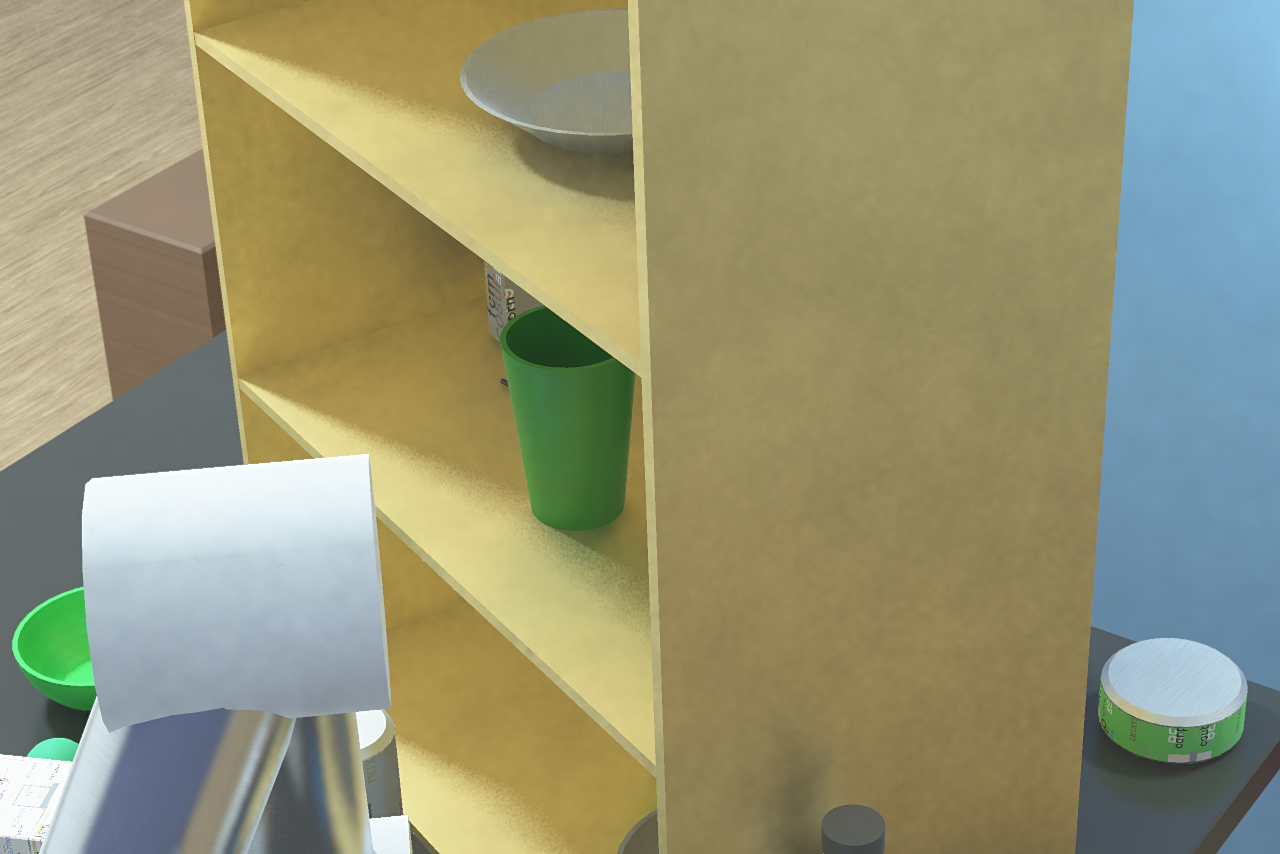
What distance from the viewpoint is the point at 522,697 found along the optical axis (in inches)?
64.25

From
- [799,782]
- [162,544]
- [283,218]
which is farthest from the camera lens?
[283,218]

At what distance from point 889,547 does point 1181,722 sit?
14.94 inches

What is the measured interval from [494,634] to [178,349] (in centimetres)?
143.5

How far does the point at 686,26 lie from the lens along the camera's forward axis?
1047 millimetres

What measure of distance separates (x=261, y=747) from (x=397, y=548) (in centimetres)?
54.7

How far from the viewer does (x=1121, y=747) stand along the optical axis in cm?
157.8

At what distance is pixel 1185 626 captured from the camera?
1.963m

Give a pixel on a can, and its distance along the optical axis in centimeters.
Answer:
(1172,701), 156.4 centimeters

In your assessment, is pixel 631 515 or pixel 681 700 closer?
pixel 681 700

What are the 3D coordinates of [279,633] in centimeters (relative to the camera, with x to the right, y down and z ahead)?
(-14.6, 8.3, 108.7)

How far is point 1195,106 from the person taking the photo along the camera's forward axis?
1761 millimetres

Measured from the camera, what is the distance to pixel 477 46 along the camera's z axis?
140.5 cm

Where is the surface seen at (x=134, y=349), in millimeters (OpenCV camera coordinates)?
(-580, -89, 3087)

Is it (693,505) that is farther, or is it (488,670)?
(488,670)

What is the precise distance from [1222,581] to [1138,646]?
0.337 meters

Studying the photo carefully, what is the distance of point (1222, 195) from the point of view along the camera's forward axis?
5.840ft

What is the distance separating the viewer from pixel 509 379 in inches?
53.77
